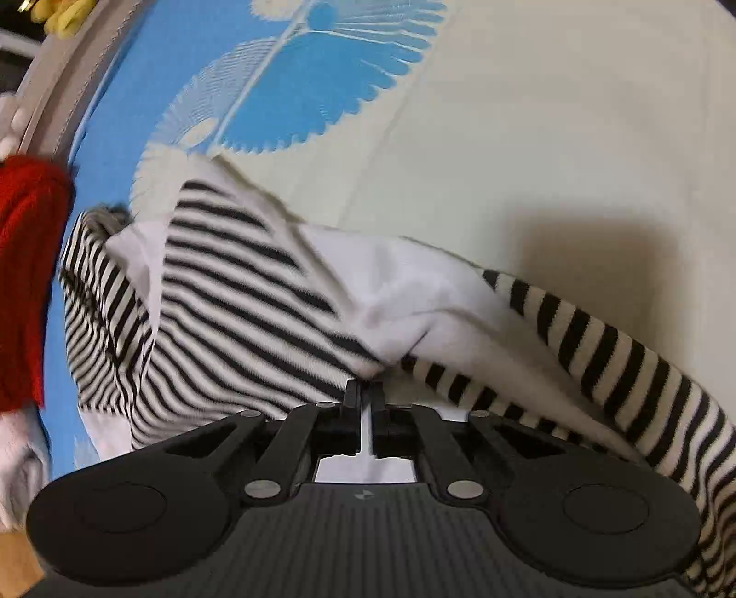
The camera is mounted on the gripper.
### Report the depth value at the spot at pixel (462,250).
About 18.2 cm.

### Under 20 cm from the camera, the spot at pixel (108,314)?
No.

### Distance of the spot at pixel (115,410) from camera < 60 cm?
Yes.

